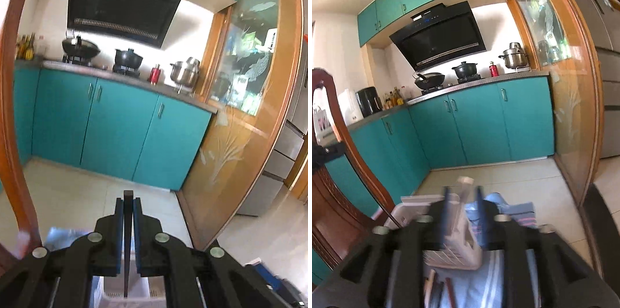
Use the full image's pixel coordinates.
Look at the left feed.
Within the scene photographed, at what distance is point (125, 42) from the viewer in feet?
4.375

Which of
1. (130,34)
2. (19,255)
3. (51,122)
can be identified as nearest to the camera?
(19,255)

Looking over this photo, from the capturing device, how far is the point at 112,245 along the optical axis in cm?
7.6

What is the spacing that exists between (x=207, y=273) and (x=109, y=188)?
124.6 centimetres

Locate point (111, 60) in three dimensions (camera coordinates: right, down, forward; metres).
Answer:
(-0.343, -0.825, 1.368)

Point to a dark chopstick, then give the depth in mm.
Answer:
(127,242), 121 mm

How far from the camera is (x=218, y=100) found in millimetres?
1252

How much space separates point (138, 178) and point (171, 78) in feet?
3.012

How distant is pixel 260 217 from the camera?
1.608 meters

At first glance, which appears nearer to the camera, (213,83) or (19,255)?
(19,255)

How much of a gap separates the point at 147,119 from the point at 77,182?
2.168 ft

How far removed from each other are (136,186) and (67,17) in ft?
5.495

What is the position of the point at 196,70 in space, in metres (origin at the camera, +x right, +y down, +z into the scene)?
(0.397, -0.722, 1.395)

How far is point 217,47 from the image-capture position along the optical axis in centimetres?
132.1

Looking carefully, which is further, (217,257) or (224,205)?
(224,205)

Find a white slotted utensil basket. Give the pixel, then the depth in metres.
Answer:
(127, 302), 0.170 metres

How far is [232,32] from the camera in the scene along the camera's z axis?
1102 millimetres

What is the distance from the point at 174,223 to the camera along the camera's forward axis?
1.170 metres

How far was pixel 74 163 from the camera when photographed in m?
1.240
